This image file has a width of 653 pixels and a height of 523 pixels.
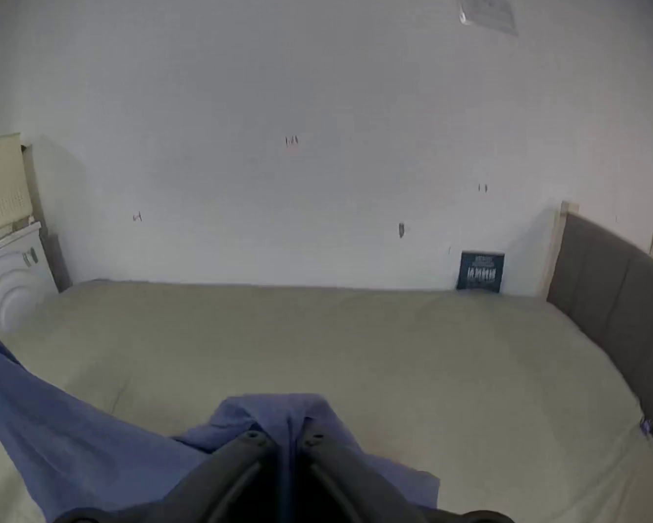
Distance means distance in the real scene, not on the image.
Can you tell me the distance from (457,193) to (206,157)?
31.96 inches

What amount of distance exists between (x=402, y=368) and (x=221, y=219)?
73.0cm

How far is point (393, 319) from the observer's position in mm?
703

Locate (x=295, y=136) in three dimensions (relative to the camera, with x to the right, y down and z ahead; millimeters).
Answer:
(-86, -382, 796)

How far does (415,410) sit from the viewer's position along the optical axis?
1.411 ft

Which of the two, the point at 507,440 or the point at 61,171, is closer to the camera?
the point at 507,440

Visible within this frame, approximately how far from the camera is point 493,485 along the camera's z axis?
0.897 feet

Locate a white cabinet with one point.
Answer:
(9, 277)

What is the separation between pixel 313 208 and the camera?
0.87m

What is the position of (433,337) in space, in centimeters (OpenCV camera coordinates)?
(26.3, 17.4, 62.7)

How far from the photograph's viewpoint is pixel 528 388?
0.44 m

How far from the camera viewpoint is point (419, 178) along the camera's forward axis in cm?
81.7

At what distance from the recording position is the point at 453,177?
0.81m

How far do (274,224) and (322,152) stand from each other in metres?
0.27

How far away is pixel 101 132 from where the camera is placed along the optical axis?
2.588 feet

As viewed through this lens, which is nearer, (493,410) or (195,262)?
(493,410)

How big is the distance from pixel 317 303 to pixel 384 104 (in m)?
0.62

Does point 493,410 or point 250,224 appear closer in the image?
point 493,410
